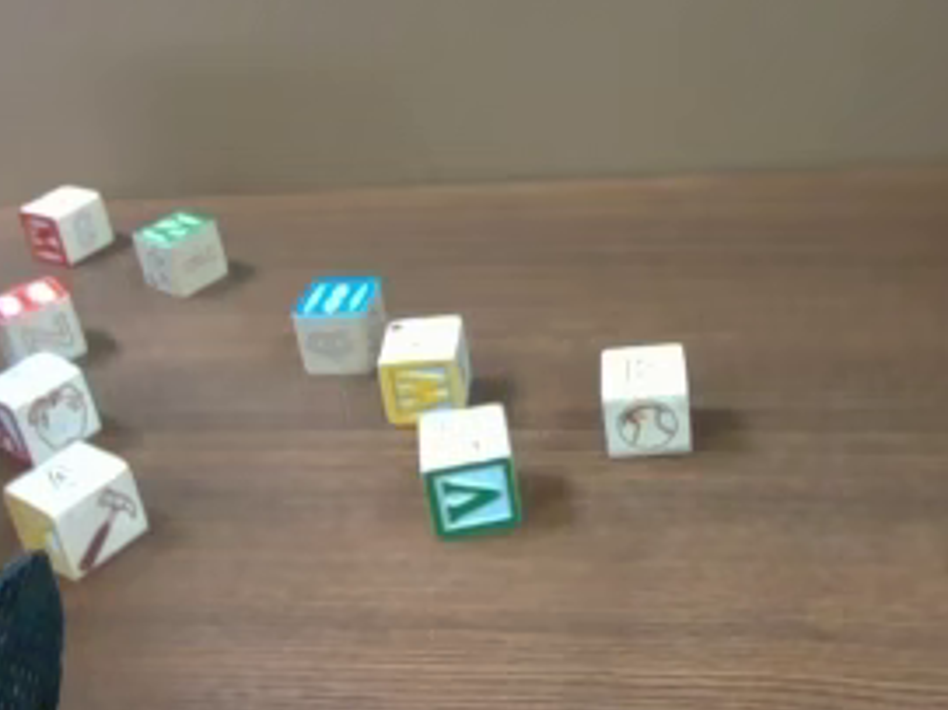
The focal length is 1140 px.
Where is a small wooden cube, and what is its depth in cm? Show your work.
Location: (71, 505)
Edges: (23, 544), (130, 478)
Apparent span = √((130 − 23)² + (544 − 478)²) = 126 px
True span ≈ 4.0 cm
Distance = focal length × true span / apparent span = 1140 × 4.0 / 126 = 36.2 cm
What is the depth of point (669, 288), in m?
0.513
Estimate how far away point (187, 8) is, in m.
0.615
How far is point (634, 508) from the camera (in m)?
0.382
